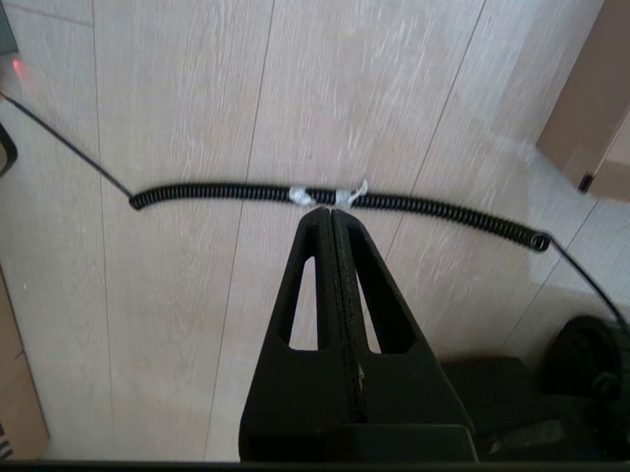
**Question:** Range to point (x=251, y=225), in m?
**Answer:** 0.593

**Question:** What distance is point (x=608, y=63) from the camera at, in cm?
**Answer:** 38.2

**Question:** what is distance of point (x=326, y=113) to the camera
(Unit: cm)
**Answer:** 50.4

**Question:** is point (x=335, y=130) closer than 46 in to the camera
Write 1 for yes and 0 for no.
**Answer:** 1

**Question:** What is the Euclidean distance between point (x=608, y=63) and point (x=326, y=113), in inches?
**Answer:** 10.6

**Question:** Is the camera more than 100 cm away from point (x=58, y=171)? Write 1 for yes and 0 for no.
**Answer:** 0

